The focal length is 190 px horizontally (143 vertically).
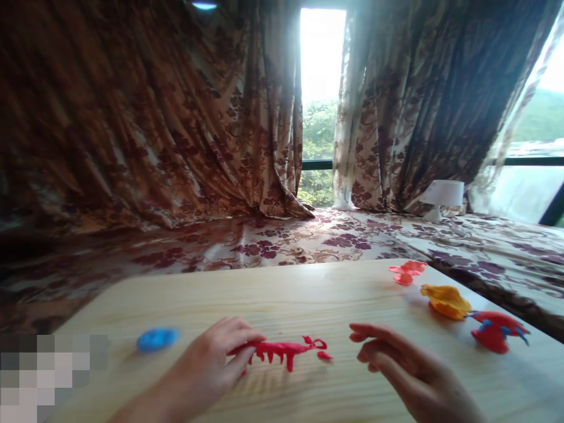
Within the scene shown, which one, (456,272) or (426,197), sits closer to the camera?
(456,272)

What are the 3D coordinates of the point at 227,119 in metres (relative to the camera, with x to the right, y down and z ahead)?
(-0.338, -0.762, 1.162)

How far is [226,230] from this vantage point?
1.16 metres

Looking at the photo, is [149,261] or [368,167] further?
[368,167]

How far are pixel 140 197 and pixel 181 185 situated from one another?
0.911ft

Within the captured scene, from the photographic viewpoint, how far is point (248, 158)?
1.35 m

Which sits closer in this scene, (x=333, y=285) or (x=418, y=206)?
(x=333, y=285)

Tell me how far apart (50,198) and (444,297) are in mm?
1950

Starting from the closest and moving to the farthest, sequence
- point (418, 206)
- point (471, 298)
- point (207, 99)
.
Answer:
1. point (471, 298)
2. point (207, 99)
3. point (418, 206)

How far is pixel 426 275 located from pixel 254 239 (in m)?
0.76

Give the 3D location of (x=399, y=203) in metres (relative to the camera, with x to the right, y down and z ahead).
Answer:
(0.954, -0.081, 1.577)

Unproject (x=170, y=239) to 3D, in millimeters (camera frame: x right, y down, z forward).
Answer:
(-632, 213, 1030)

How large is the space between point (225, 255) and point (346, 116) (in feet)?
4.74

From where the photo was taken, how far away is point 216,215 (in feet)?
4.68

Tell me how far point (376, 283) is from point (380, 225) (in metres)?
0.85

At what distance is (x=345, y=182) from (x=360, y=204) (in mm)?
270

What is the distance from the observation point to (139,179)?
1205mm

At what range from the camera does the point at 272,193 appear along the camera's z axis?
1.36 metres

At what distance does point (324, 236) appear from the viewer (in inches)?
41.33

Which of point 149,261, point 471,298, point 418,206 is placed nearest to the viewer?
point 471,298

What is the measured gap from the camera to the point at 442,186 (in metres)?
1.15

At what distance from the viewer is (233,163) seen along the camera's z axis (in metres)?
1.34

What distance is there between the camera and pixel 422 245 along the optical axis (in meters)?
0.90
